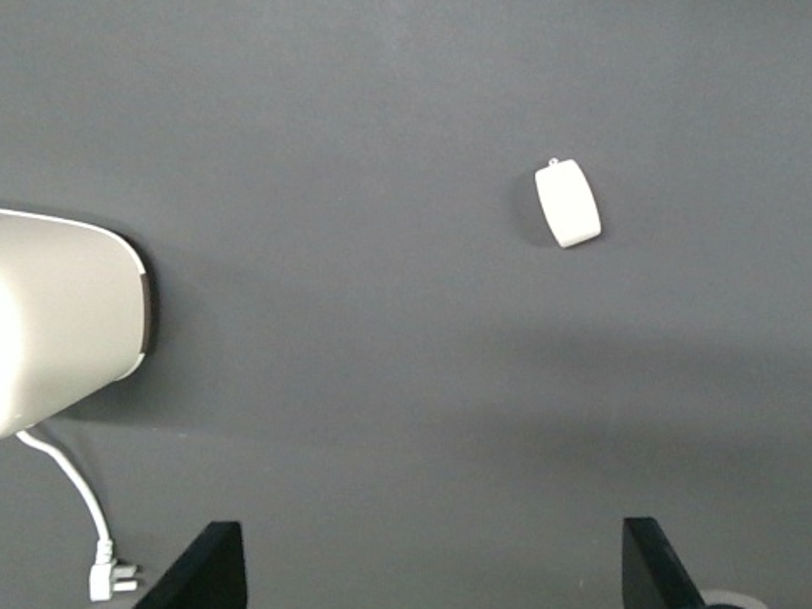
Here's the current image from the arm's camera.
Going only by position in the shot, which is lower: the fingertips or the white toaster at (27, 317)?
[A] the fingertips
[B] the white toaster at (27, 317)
[A]
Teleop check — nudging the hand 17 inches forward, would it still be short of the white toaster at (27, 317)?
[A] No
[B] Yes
[A]
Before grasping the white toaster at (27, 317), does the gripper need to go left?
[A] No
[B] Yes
[B]
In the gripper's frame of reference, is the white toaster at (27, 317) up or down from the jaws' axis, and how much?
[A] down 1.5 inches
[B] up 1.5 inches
[B]
